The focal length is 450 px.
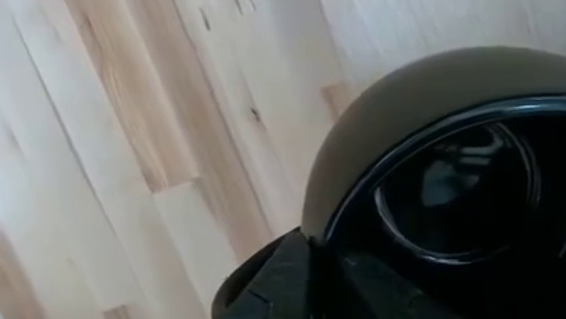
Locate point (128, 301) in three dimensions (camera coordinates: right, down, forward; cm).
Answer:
(-13.2, 12.1, 37.6)

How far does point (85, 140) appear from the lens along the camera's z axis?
35.4 cm

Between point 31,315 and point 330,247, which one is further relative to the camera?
point 31,315

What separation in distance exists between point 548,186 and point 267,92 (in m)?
0.21

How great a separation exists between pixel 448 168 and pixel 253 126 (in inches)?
7.61

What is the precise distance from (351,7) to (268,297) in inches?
11.27

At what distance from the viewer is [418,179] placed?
173 mm

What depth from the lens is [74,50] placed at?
0.34 m

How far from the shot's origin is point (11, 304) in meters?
0.39

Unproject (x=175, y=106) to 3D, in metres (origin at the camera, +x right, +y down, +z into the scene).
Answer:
(-0.082, -0.040, 0.343)

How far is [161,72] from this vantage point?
340 mm

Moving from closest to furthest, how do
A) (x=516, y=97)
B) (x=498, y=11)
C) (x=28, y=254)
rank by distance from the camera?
(x=516, y=97) < (x=498, y=11) < (x=28, y=254)

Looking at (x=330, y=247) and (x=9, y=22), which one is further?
(x=9, y=22)

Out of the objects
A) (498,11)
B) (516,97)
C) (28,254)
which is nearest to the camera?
(516,97)

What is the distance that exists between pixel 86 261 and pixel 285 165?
188mm

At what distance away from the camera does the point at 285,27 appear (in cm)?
32.7

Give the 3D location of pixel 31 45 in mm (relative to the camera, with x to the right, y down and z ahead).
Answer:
(-193, -88, 344)

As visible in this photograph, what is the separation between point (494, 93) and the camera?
0.304 feet

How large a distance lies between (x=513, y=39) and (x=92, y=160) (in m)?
0.33

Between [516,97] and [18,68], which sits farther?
[18,68]

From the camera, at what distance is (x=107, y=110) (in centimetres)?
34.8

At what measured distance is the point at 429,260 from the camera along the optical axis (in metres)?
0.17

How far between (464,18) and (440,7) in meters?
0.02
